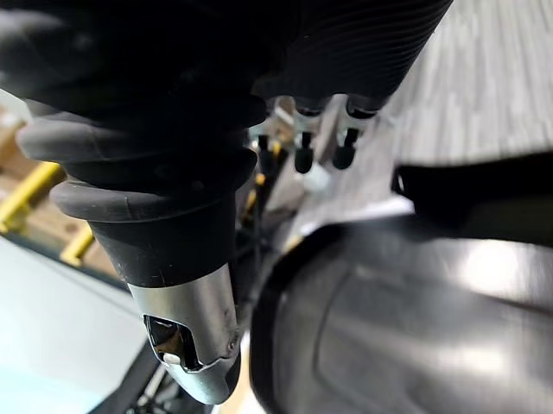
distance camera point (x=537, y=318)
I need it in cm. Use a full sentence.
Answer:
The camera sees point (x=537, y=318) at a depth of 11.8 centimetres.
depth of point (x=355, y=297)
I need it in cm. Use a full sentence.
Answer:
From where the picture was taken, point (x=355, y=297) is about 18.8 centimetres away.
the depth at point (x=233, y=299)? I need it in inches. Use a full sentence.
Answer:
In camera coordinates, point (x=233, y=299) has a depth of 3.5 inches.
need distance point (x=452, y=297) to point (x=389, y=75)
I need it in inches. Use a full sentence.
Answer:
The direct distance between point (x=452, y=297) and point (x=389, y=75) works out to 3.8 inches.
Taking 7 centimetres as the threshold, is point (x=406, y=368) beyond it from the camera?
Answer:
Yes
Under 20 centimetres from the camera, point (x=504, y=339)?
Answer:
Yes
